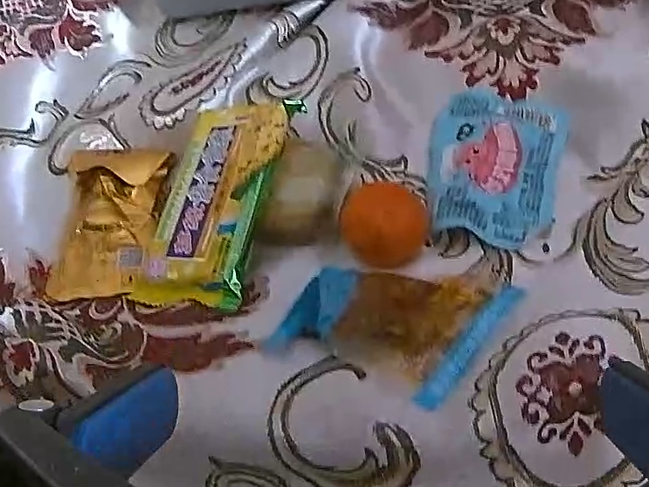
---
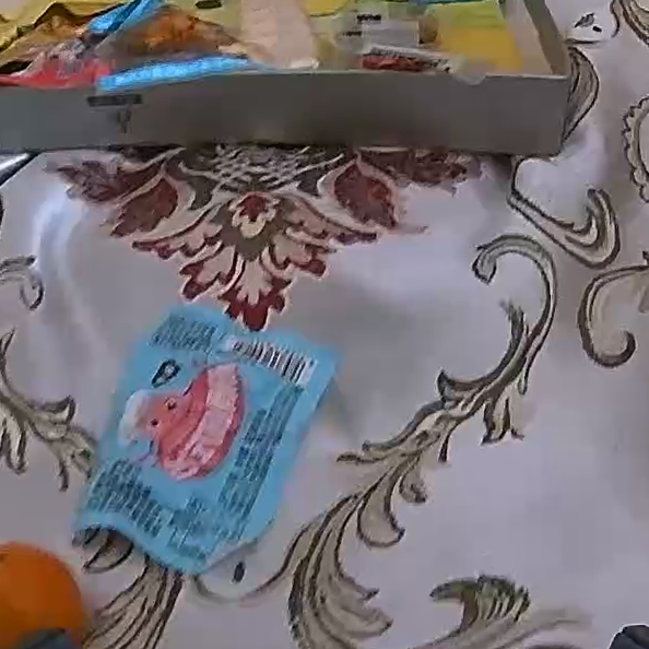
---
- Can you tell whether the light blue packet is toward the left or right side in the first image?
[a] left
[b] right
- b
